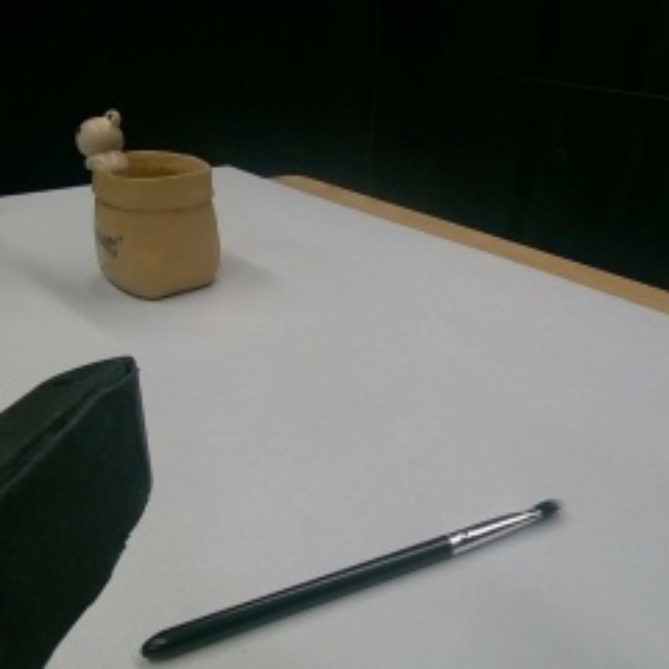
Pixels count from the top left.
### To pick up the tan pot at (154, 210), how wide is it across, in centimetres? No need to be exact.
Edge to edge, the tan pot at (154, 210) spans 7 centimetres.

